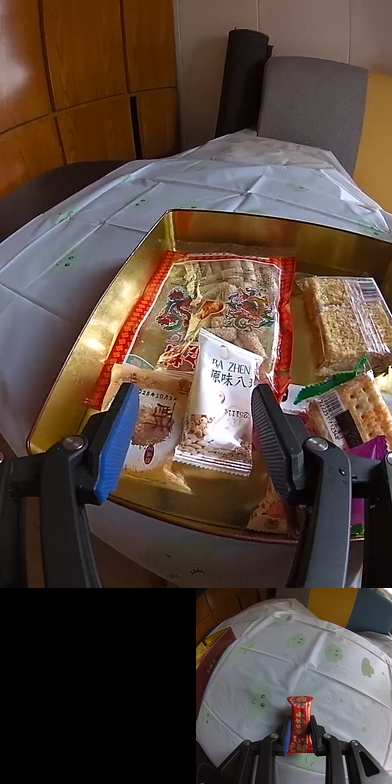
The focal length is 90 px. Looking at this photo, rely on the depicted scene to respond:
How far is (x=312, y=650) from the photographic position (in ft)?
0.64

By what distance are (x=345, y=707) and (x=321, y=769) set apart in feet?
0.37

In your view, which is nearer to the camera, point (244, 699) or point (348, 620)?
point (244, 699)

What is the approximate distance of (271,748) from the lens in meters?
0.06

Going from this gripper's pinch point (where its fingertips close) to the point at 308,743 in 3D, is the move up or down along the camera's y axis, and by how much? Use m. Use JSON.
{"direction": "down", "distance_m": 0.022}

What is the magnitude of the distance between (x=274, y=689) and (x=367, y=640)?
0.36m

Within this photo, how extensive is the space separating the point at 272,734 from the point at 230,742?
0.371ft

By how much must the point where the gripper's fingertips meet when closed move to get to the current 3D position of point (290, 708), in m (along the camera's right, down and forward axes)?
(-0.015, -0.012, 0.016)

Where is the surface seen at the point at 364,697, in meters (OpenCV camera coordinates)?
(0.141, 0.020, 0.146)

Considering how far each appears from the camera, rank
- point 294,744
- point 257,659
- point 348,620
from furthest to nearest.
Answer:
point 348,620 → point 257,659 → point 294,744

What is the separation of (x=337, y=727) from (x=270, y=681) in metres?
0.14

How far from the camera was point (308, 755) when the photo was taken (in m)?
0.11

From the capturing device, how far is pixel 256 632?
0.761ft

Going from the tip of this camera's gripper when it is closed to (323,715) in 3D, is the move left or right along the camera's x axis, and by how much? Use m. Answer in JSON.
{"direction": "right", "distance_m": 0.037}

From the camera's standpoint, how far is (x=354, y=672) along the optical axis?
17.1 centimetres

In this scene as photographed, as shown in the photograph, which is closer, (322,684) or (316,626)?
(322,684)

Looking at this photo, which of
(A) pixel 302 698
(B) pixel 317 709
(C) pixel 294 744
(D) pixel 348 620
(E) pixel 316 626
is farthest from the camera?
(D) pixel 348 620

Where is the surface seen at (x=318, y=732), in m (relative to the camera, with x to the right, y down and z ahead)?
(0.023, 0.044, 0.078)

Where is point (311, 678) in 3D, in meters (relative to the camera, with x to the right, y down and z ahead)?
(0.032, -0.013, 0.164)

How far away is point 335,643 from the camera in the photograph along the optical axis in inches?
8.20

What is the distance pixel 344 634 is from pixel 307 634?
12.7cm

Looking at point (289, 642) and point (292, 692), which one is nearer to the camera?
point (292, 692)

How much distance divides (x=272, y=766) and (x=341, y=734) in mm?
122

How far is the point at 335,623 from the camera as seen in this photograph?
0.60 metres

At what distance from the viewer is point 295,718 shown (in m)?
0.11

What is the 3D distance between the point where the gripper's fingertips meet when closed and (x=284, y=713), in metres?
0.03

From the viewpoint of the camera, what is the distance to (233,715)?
0.14 m
